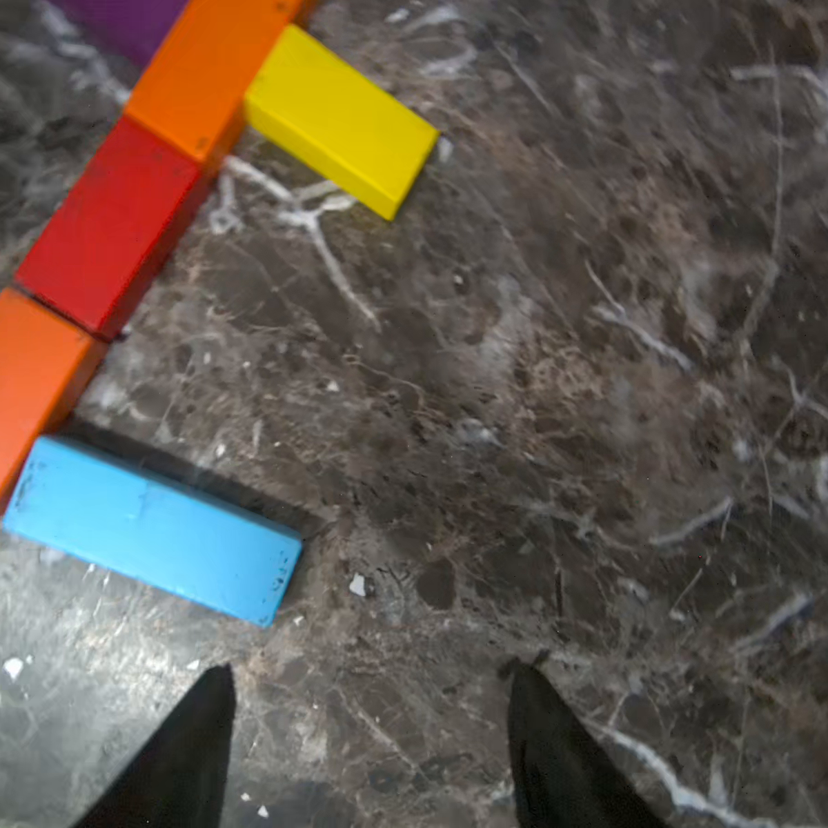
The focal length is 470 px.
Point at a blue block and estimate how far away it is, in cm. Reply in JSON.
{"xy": [93, 507], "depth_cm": 14.5}
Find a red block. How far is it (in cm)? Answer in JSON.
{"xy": [103, 248], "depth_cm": 14.6}
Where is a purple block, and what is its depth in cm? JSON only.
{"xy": [130, 38], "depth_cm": 16.0}
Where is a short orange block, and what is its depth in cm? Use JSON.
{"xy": [10, 392], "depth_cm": 14.2}
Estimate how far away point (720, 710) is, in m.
0.191
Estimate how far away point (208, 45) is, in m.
0.152
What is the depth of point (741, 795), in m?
0.191
